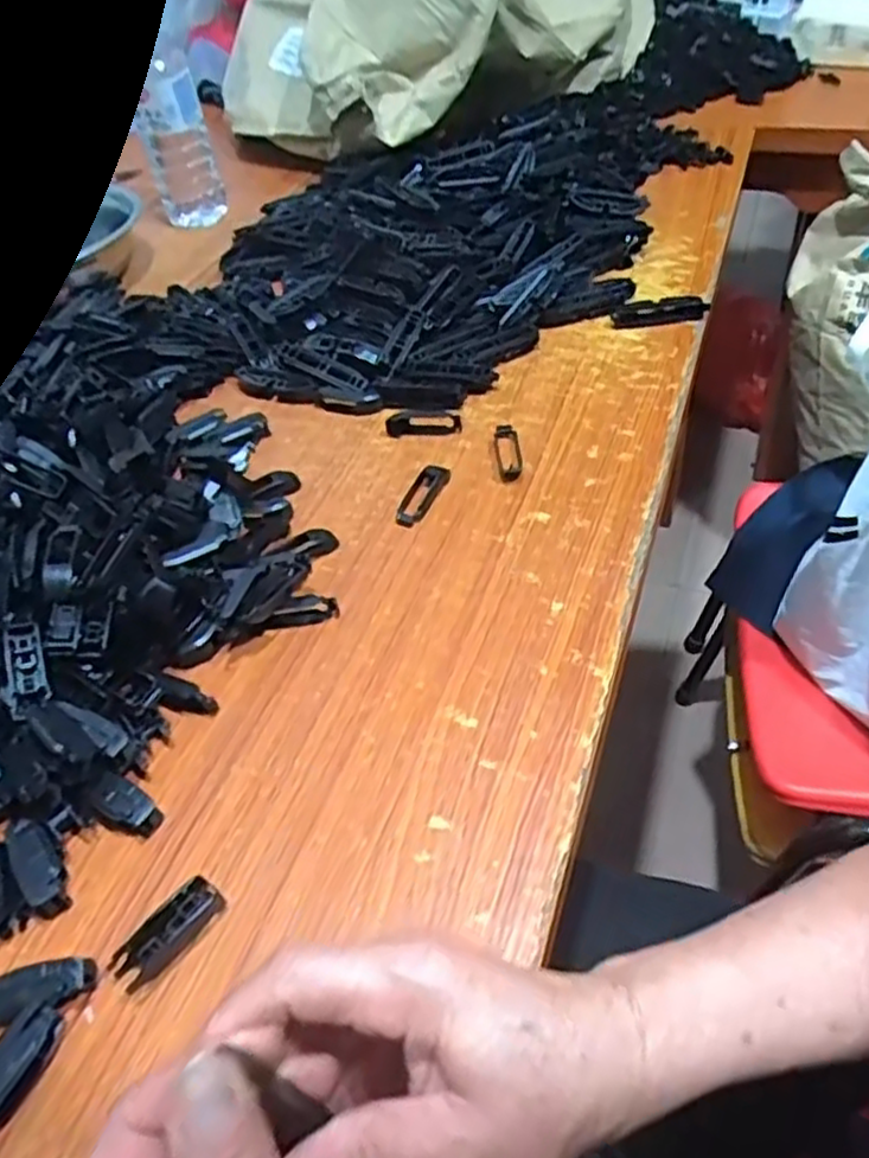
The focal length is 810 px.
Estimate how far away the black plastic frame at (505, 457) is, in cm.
57.7
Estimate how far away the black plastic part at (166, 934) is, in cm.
35.5
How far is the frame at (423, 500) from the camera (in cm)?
55.2
